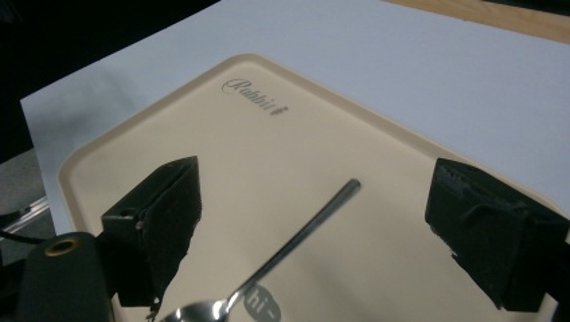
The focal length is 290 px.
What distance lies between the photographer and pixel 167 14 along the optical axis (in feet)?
2.975

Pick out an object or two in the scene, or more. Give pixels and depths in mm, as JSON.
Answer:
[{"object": "spoon", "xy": [296, 238], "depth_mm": 218}]

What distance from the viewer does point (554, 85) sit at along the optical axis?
0.270m

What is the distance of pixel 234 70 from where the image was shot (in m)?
0.383

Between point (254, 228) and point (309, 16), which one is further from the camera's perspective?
point (309, 16)

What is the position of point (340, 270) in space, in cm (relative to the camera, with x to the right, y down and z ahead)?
(3.8, 7.4, 19.7)

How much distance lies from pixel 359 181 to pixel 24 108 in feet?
1.607

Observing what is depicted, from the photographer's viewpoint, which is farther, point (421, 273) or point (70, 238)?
point (421, 273)

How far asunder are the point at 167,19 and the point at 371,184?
93.1 cm

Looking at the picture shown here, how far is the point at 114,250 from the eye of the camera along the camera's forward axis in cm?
6.4

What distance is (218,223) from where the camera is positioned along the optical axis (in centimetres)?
23.9

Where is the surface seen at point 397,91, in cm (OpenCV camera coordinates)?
(11.7, -7.2, 30.3)

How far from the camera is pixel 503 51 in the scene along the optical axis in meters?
0.314

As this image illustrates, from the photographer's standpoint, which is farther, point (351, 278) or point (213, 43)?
point (213, 43)

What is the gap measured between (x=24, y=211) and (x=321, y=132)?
1.417m

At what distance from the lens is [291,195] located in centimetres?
24.4

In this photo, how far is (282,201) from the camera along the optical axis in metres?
0.241

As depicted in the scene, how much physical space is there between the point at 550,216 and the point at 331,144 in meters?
0.212
